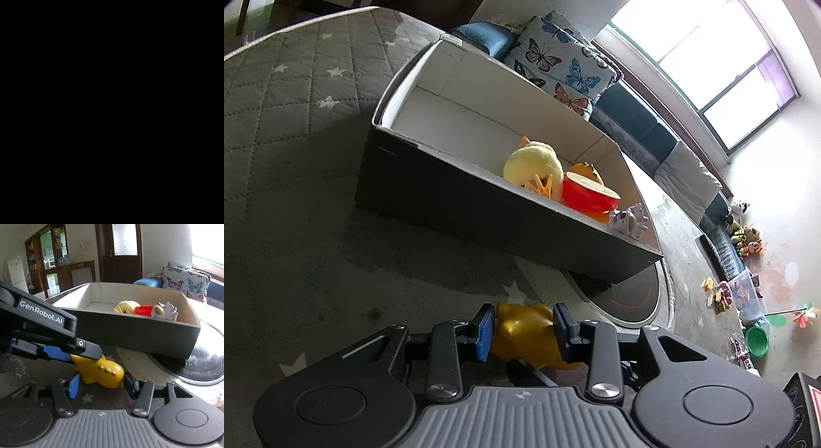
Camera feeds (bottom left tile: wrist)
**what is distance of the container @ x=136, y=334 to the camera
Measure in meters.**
0.207 m

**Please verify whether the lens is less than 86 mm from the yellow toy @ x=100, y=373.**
No

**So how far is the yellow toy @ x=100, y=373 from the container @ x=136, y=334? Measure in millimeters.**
94 mm

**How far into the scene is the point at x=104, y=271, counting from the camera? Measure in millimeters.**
2266 mm

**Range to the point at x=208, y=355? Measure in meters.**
0.212 m

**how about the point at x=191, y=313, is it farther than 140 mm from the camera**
Yes

